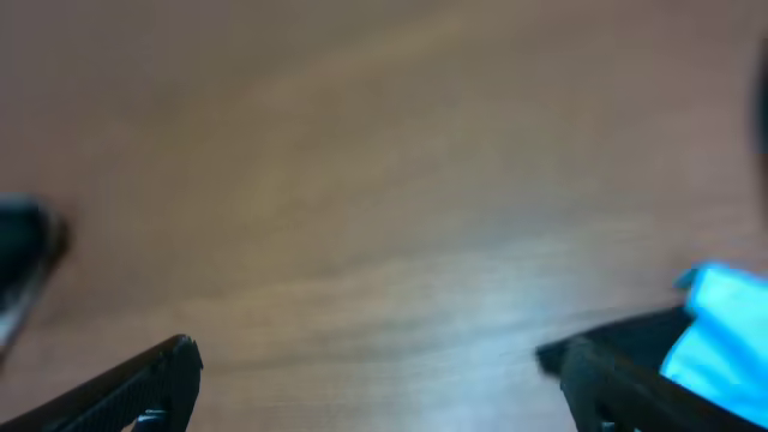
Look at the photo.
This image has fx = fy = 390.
From fingertips to the light blue garment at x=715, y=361, what's the distance?
Options: 7 inches | 12 inches
Answer: 12 inches
